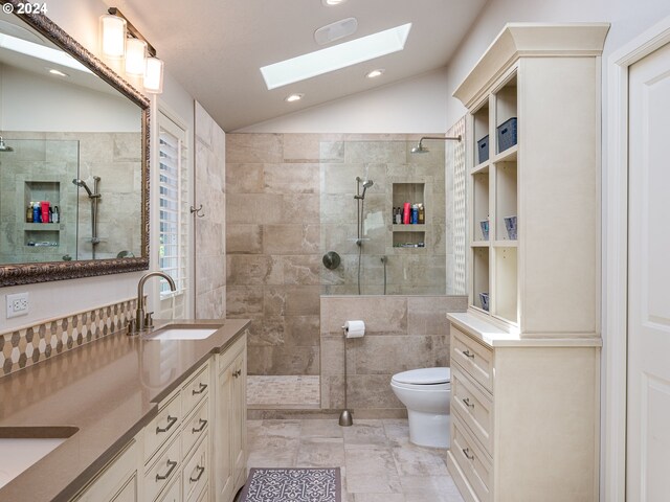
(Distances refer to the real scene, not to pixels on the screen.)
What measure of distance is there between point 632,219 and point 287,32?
2.20 m

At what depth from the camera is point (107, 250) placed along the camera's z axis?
2064 millimetres

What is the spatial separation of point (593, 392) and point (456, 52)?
3.08m

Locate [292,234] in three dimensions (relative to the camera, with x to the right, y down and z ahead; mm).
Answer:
(-438, -168, 4570)

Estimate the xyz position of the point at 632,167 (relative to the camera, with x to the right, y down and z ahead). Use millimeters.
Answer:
(1159, -324, 1723)

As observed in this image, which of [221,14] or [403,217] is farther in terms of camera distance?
[403,217]

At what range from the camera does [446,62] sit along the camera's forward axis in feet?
13.7

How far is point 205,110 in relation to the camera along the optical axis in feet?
12.4

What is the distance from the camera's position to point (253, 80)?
11.1 ft

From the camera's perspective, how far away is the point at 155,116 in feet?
8.66

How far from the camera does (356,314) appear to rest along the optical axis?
3561 millimetres

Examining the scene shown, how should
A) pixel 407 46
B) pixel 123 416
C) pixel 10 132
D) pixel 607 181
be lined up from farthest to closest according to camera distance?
pixel 407 46, pixel 607 181, pixel 10 132, pixel 123 416

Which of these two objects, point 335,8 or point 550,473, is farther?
point 335,8

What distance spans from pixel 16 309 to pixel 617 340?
7.32 ft

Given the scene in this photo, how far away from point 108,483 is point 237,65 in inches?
108

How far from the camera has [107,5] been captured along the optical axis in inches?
82.0

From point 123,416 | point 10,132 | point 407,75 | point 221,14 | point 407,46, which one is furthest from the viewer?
point 407,75

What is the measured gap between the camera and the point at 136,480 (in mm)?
1137

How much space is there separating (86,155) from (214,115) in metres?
2.26

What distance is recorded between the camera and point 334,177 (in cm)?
379

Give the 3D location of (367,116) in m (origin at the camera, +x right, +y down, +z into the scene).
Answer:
(0.33, -1.34, 4.43)

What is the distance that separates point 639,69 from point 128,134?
7.53ft

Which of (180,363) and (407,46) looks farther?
(407,46)
